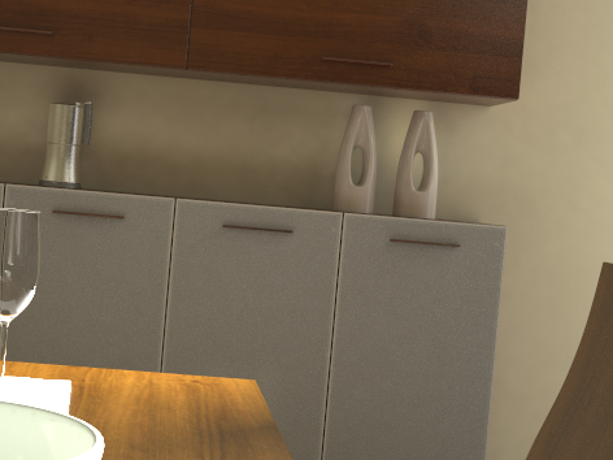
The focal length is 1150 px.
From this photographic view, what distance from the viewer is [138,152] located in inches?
166

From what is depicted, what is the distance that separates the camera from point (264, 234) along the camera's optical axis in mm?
3956

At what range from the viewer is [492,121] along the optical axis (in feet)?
14.4

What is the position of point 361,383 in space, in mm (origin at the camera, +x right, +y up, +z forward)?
(189, -533, 4023)

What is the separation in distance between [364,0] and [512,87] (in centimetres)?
60

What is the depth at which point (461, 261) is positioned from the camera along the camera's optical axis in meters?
4.05

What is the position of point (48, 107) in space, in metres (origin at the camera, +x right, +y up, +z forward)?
(-0.95, 0.45, 4.18)

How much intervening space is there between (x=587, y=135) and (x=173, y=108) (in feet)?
5.15

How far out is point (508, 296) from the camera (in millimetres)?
4428

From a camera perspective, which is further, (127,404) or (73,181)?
(73,181)

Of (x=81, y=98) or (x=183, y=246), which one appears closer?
(x=183, y=246)

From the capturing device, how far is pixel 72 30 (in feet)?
12.6

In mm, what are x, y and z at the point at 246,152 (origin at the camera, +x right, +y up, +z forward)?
(-226, 288, 4277)

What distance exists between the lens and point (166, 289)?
392cm

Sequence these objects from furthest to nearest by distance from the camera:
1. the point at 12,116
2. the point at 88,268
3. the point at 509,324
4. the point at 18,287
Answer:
1. the point at 509,324
2. the point at 12,116
3. the point at 88,268
4. the point at 18,287

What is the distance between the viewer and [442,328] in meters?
4.05

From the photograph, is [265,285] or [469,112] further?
[469,112]

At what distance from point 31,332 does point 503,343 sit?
1770 millimetres

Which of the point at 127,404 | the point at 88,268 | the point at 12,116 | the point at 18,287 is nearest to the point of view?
the point at 18,287

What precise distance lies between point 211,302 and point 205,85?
0.84 meters

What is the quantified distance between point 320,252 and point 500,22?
3.32 feet

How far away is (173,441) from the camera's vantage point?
1.26 m

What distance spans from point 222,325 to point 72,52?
106 cm
